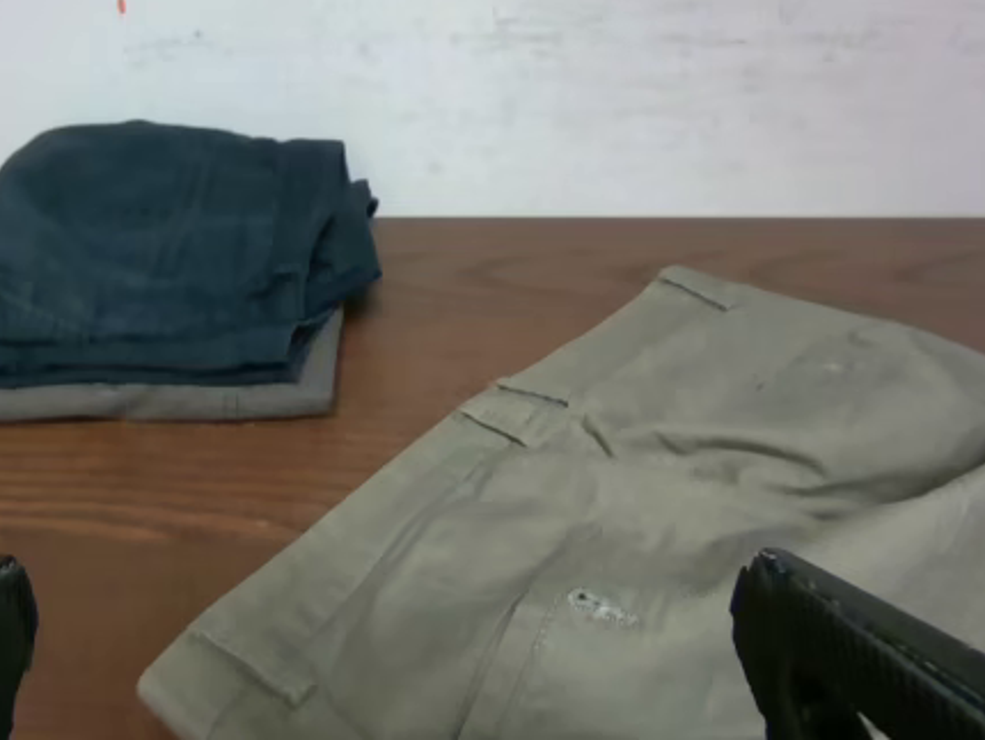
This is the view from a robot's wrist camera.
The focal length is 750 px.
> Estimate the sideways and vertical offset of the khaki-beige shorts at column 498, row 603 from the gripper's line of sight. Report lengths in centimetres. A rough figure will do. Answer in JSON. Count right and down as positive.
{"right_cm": 4, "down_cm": 13}
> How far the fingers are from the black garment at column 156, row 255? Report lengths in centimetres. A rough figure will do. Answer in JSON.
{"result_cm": 39}
